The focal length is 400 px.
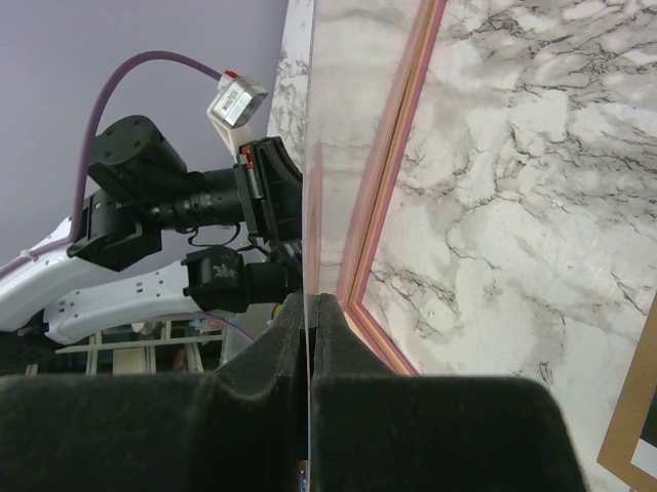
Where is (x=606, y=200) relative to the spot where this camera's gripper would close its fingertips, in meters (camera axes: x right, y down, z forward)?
(0.154, -0.045, 0.065)

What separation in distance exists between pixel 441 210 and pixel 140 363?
100.16 inches

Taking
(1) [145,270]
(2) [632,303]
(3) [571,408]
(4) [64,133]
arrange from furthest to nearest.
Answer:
(1) [145,270] > (4) [64,133] > (3) [571,408] > (2) [632,303]

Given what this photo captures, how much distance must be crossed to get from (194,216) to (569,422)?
0.349 meters

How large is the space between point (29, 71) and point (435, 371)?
2.339 ft

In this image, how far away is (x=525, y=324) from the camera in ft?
0.848

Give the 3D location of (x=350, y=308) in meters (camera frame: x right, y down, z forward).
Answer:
(0.021, 0.066, 0.447)

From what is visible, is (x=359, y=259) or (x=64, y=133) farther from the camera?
(x=64, y=133)

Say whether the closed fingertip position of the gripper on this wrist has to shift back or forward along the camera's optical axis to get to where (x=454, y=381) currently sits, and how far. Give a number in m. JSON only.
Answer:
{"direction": "back", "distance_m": 0.116}

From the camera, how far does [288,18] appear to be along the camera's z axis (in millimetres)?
643

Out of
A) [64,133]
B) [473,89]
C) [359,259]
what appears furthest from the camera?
[64,133]

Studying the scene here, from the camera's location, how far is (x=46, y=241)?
0.428m

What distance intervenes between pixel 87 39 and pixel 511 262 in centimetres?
68.8

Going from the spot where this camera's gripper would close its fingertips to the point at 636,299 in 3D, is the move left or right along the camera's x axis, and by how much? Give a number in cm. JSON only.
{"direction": "right", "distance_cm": 16.1}

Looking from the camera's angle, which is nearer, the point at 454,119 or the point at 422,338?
the point at 454,119

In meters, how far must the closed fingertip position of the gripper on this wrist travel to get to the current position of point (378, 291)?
0.269

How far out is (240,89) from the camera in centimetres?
35.8

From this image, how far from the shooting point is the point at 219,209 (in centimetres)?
39.7

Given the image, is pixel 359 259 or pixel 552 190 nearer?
pixel 552 190

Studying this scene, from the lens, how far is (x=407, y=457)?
30 mm

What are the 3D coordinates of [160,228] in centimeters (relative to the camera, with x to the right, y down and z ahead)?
(-17.6, -2.1, 41.5)

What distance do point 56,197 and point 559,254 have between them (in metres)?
0.782

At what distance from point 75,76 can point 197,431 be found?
770 mm

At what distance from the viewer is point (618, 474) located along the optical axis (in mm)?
205

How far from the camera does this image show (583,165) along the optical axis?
225 millimetres

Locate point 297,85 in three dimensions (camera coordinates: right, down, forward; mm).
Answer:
(-52, -247, 610)

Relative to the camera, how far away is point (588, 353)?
0.730 feet
